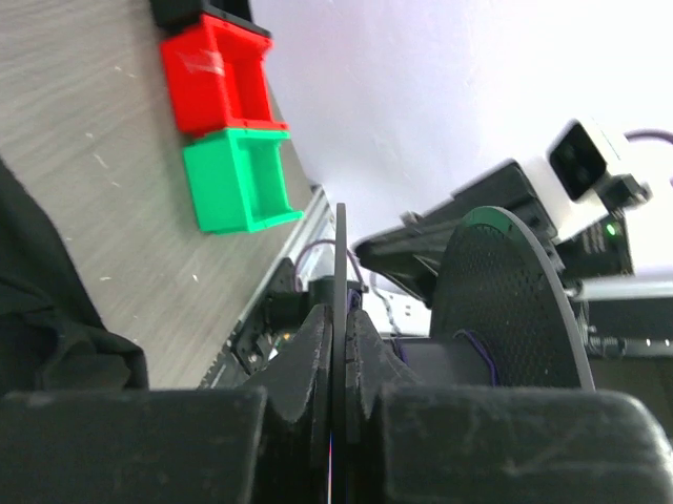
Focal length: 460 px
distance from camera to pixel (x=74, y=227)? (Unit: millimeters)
I'd estimate 410 millimeters.

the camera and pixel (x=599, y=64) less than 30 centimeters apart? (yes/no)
no

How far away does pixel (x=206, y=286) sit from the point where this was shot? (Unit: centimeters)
The camera is 56.6 centimeters from pixel (x=206, y=286).

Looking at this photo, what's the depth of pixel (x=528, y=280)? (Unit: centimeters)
13.8 centimeters.

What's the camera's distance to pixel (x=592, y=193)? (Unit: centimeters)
28.5 centimeters, roughly.

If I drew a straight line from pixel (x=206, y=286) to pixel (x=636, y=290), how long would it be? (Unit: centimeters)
roughly 75.3 centimeters

